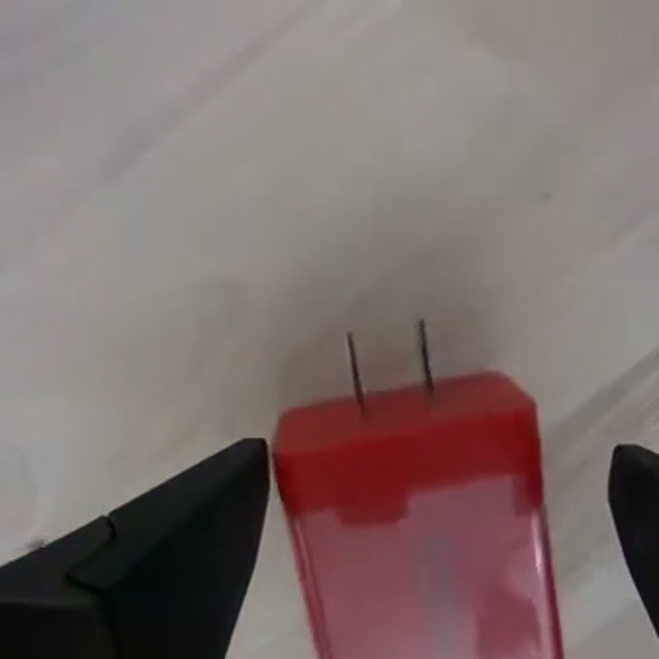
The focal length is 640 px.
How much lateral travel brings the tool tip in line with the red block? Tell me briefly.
My estimate is 0.3 cm left.

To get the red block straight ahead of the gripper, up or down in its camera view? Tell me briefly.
Nudge it down.

